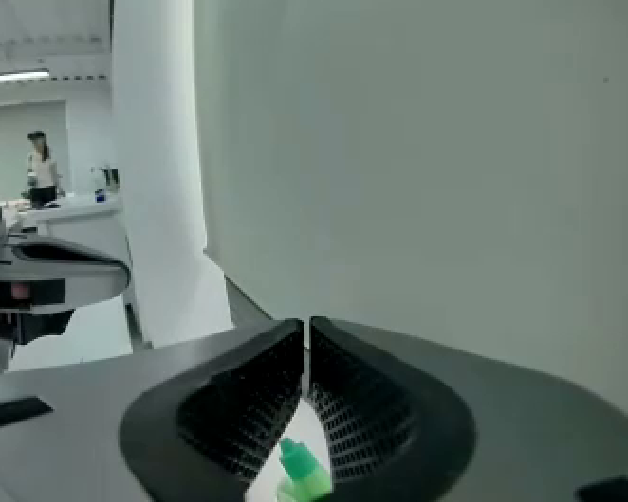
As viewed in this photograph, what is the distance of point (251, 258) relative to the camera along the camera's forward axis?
1.614 feet

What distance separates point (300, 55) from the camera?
25.7cm

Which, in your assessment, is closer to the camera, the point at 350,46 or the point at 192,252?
the point at 350,46

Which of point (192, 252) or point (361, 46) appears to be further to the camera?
point (192, 252)

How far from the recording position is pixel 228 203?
0.507 m

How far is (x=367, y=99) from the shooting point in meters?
0.217

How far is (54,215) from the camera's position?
1146 mm

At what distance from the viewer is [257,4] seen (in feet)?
0.936

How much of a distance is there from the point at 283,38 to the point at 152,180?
1.466 ft

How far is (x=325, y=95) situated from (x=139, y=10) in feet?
1.807

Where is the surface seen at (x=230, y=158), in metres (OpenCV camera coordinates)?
(-0.143, -0.154, 0.455)

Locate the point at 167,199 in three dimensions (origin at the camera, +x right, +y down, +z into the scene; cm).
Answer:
(-32.9, -10.4, 59.3)

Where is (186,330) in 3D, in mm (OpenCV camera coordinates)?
(-323, 217, 721)

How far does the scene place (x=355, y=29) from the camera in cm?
19.5

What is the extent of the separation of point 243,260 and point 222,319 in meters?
0.315

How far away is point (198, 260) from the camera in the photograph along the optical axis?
26.69 inches

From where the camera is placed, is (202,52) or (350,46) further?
(202,52)

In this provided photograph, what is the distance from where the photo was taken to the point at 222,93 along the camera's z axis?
0.424 metres

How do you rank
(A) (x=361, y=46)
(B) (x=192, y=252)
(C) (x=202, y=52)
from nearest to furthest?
1. (A) (x=361, y=46)
2. (C) (x=202, y=52)
3. (B) (x=192, y=252)

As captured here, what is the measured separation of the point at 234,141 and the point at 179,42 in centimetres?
32.5

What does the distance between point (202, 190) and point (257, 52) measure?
1.234ft

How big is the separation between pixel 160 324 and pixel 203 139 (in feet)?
1.556

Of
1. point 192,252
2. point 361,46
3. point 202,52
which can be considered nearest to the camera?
point 361,46
